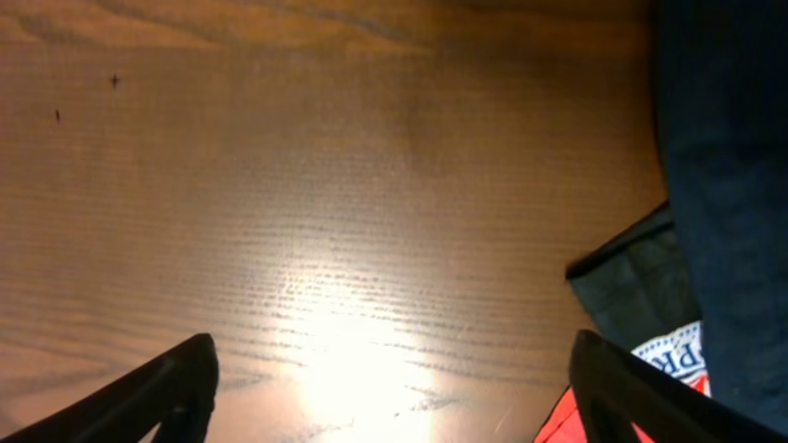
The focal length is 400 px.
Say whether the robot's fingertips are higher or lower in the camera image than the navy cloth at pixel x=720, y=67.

lower

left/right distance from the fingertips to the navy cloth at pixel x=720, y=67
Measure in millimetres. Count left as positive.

-138

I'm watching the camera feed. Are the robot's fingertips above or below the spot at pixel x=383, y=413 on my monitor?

above

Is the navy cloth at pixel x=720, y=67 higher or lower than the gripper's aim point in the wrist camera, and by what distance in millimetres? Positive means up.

+61

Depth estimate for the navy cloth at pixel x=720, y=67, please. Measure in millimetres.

166

